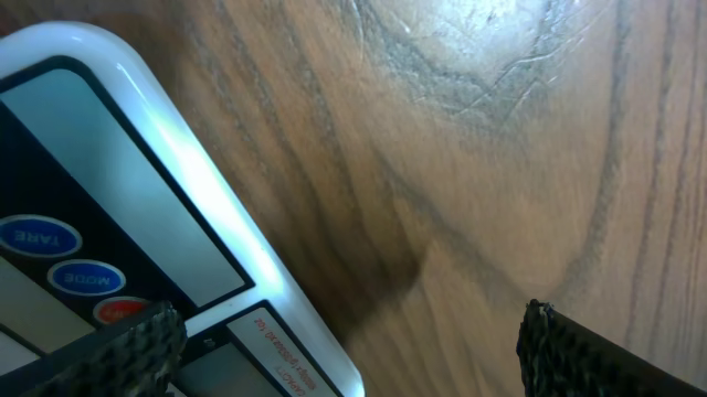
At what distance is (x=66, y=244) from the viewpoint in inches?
3.21

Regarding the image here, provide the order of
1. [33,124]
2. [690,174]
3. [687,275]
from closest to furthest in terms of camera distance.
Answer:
1. [33,124]
2. [690,174]
3. [687,275]

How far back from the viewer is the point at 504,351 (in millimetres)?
159

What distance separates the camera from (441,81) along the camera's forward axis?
0.097m

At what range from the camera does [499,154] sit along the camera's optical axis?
11.0cm

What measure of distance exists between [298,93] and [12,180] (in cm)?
6.4

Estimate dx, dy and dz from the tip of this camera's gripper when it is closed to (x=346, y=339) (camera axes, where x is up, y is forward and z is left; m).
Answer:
(-0.021, 0.044, 0.003)

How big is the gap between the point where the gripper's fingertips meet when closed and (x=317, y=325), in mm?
27

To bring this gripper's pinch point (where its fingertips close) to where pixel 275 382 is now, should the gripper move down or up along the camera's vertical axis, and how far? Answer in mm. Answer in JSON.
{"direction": "down", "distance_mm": 28}

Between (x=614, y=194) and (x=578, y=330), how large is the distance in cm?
7.0

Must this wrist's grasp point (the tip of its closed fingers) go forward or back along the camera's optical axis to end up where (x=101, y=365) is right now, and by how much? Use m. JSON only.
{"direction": "back", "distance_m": 0.027}

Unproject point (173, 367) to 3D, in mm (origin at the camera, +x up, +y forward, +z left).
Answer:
(-46, 97, 50)

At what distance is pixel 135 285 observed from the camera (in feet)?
0.298

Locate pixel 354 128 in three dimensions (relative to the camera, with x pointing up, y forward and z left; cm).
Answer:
(1.9, 9.9, 0.0)

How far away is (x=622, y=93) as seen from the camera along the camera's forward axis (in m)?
0.107

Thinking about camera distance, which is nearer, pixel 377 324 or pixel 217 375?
pixel 217 375

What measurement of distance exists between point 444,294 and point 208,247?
0.088 metres

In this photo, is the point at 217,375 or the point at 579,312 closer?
the point at 217,375

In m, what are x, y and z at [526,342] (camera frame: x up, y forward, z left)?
(-0.039, 0.097, -0.047)

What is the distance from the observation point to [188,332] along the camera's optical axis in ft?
0.334

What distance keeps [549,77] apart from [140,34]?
0.346 ft

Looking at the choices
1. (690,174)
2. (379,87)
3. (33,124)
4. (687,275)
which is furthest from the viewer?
(687,275)

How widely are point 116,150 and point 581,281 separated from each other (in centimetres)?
16.5

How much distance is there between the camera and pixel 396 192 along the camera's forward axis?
0.111 m

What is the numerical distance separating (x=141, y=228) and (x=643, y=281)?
188mm

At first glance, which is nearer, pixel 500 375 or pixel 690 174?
pixel 690 174

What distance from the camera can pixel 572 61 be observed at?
100 millimetres
